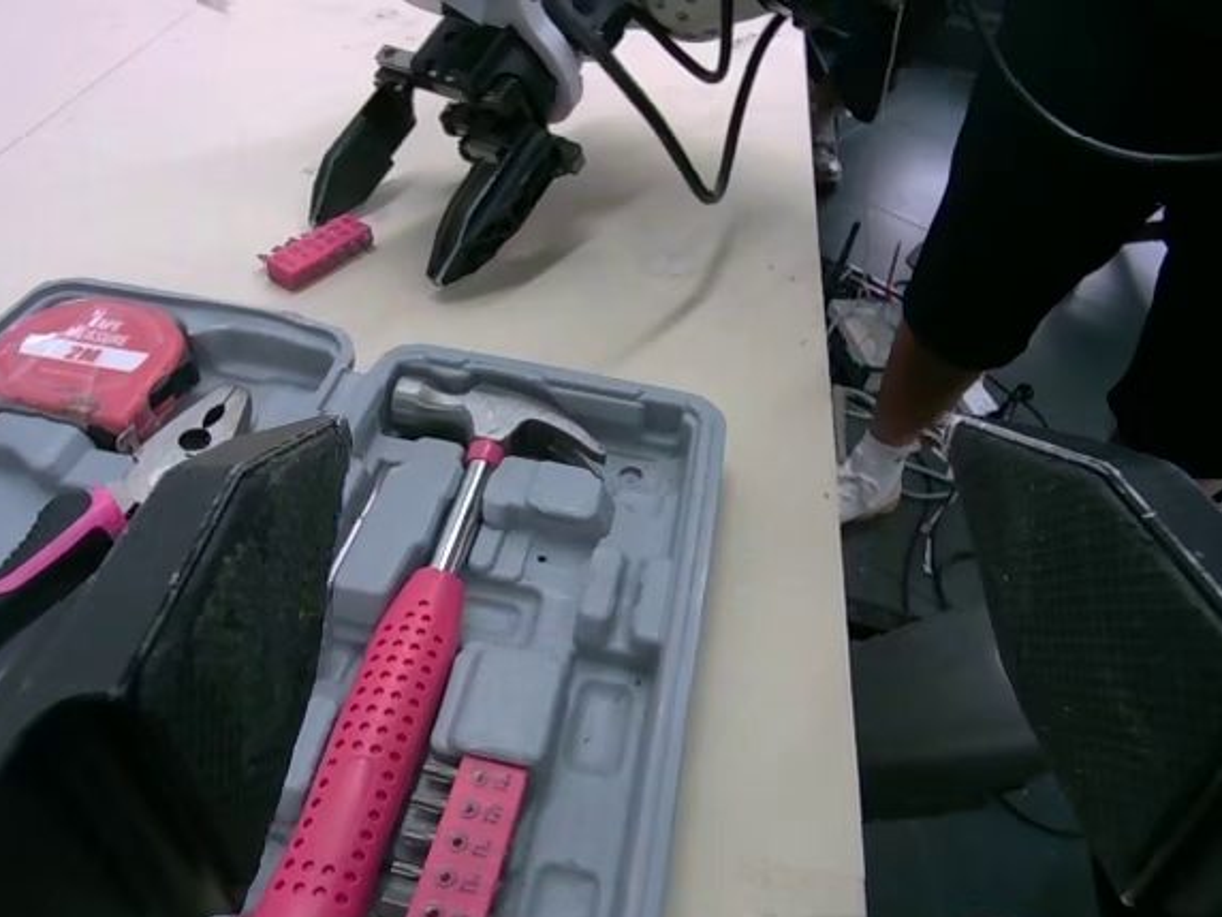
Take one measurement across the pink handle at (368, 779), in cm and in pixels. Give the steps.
True span ~ 2.1 cm
Endpoints: (322, 759), (406, 796)
Apparent span = sqrt((406 - 322)**2 + (796 - 759)**2) = 92 px
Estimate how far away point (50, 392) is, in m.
0.258
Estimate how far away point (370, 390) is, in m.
0.271
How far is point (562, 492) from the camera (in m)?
0.249
